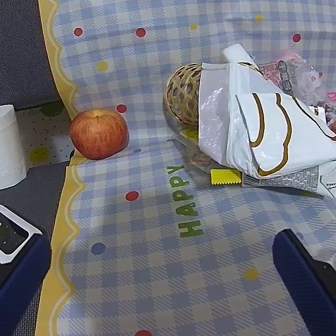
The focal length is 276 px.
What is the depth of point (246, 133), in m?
0.216
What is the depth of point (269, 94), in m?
0.232
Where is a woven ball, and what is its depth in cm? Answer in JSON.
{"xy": [183, 97], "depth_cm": 32.4}
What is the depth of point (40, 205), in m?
0.324
